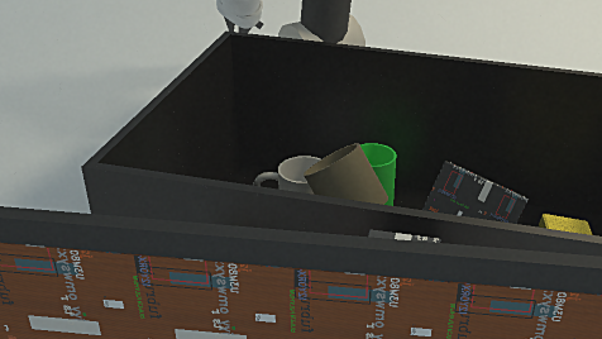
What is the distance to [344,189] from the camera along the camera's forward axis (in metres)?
0.91

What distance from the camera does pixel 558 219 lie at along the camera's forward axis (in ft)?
2.90

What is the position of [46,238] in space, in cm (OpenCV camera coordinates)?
(-7.9, 2.2, 23.9)

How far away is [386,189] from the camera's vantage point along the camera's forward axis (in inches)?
41.36

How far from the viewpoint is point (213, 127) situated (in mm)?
1079

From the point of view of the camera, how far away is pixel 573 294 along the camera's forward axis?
0.706 ft

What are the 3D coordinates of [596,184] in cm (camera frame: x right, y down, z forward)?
(42.8, 2.1, 104.3)

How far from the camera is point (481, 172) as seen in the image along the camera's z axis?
1.09m

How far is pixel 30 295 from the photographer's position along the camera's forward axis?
253mm

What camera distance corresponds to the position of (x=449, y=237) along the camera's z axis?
69.5 cm

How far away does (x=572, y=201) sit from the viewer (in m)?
1.07
